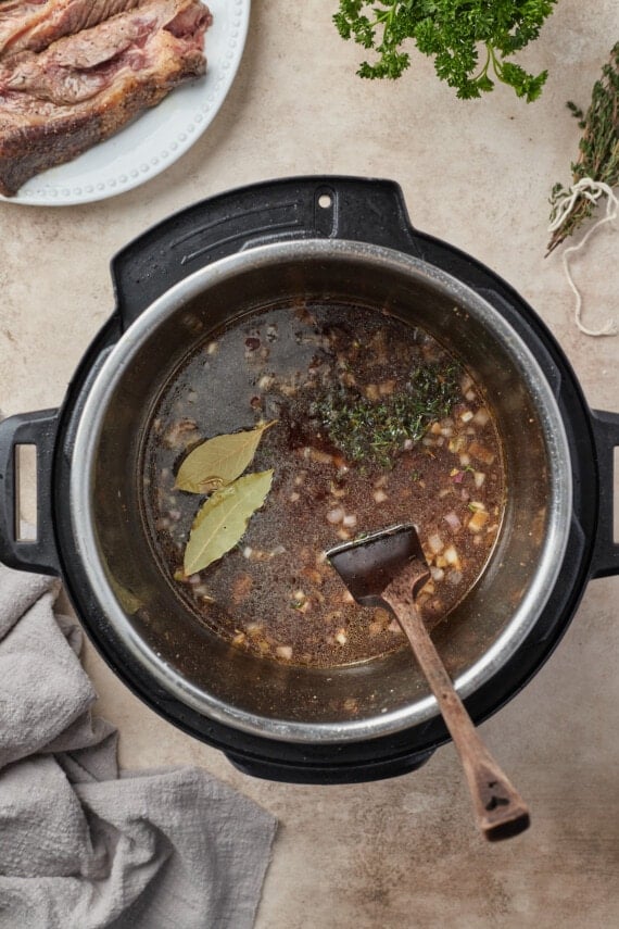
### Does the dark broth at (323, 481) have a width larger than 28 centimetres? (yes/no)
no

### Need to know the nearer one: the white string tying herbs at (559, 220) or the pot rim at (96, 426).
the pot rim

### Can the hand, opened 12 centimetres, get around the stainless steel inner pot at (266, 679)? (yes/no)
no

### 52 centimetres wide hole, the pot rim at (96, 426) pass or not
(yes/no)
yes

